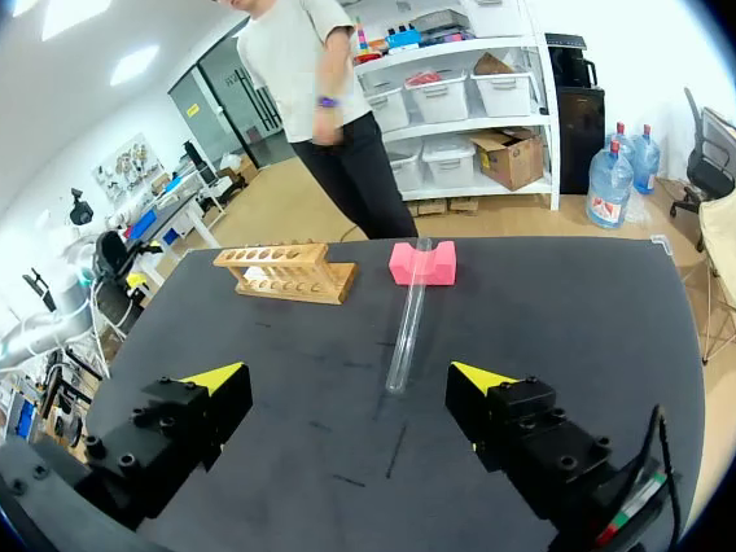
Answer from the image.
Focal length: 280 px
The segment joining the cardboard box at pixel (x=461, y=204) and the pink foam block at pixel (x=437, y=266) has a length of 141 cm.
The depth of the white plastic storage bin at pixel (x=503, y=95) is 95 cm.
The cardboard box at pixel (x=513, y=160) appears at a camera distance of 117 cm.
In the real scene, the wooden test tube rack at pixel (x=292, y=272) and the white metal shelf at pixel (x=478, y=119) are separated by 124 cm, point to point.
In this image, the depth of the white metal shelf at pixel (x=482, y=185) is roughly 141 cm.
